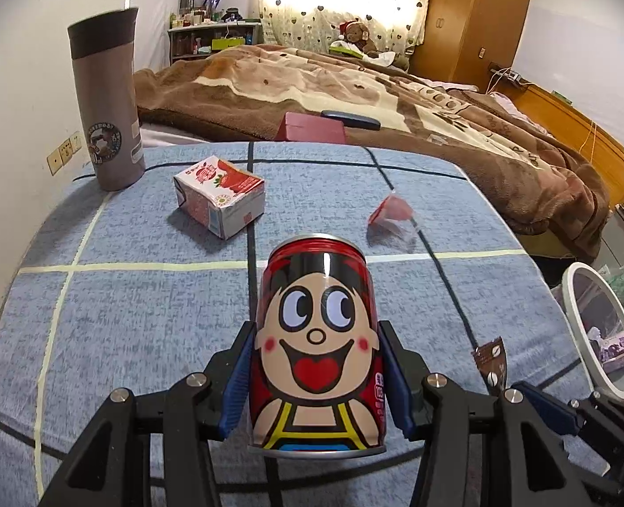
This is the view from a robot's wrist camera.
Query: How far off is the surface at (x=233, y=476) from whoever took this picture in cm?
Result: ~10.3 cm
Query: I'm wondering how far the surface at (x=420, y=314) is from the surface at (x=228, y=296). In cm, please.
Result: ~14.1 cm
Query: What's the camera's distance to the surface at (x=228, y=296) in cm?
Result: ~18.0 cm
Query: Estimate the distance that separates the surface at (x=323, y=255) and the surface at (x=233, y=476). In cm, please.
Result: ~12.5 cm
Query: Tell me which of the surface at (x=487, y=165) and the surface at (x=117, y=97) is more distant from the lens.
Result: The surface at (x=487, y=165)
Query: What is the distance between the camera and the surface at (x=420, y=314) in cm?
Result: ~19.2 cm
